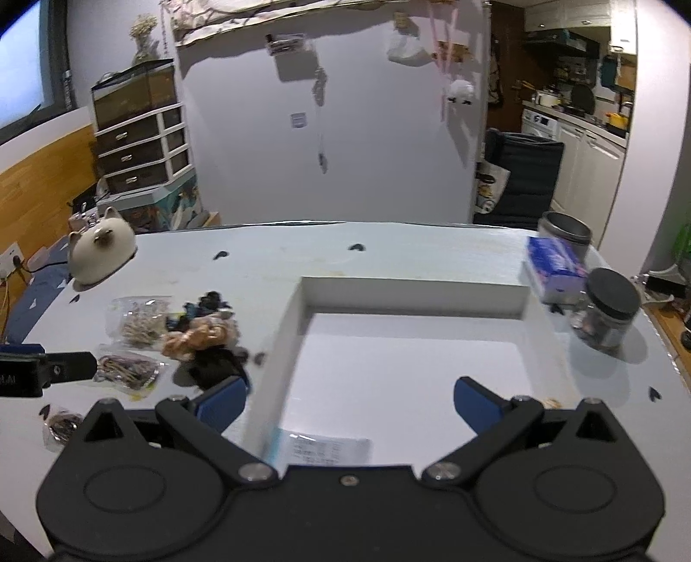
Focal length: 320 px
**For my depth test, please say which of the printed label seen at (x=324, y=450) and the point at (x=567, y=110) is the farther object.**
Looks like the point at (x=567, y=110).

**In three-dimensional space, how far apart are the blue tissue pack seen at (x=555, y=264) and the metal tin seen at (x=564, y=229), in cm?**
The distance is about 17.8 centimetres.

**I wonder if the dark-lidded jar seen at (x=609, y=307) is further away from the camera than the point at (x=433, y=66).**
no

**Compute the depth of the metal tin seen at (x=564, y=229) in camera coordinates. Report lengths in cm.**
Roughly 52.6 centimetres.

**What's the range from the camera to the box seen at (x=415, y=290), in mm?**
Around 418 millimetres.

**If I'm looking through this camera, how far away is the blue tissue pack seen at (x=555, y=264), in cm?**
It's roughly 41.7 centimetres from the lens.

